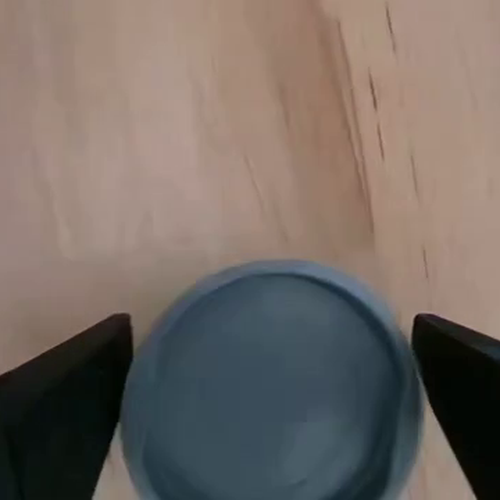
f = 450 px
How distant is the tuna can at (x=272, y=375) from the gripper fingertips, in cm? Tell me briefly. The separation between the fingertips and the tuna can at (x=272, y=375) measures 1.2 centimetres.
